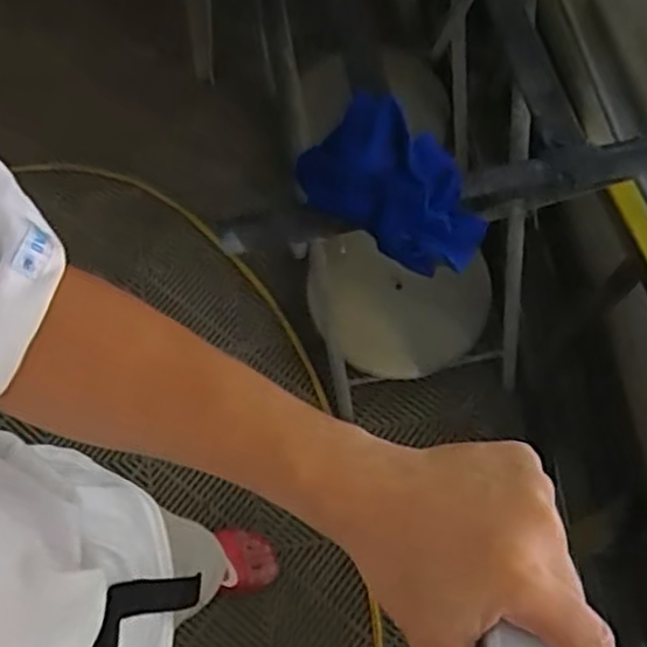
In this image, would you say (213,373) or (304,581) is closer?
(213,373)

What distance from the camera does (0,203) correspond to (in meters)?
0.372

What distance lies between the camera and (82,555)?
0.431 meters

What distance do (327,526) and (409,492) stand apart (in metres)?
0.041

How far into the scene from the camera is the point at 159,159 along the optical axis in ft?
7.094

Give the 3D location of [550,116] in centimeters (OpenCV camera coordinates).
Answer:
(21.5, -19.6, 70.5)

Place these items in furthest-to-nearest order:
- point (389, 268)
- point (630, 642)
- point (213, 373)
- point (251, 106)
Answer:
point (251, 106), point (389, 268), point (630, 642), point (213, 373)

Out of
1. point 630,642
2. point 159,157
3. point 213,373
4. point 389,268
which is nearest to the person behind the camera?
point 213,373

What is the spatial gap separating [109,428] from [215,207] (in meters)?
1.787

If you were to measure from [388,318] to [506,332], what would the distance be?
0.225 metres

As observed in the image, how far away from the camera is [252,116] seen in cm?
191.5

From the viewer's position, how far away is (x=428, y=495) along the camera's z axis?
320mm

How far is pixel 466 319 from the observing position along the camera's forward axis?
137.4cm

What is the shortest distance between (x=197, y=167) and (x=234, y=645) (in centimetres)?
131.1

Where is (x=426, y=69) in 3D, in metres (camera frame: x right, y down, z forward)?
(0.223, -0.547, 1.606)

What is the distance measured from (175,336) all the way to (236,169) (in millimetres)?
1696

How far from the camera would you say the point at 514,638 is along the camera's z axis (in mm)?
303

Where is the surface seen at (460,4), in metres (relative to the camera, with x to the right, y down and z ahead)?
(0.255, -0.593, 1.386)

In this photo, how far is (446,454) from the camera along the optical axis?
0.342 metres

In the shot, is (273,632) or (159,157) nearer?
(273,632)

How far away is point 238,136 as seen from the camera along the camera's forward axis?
1.976m

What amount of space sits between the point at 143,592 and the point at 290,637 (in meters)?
0.845

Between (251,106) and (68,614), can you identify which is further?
(251,106)
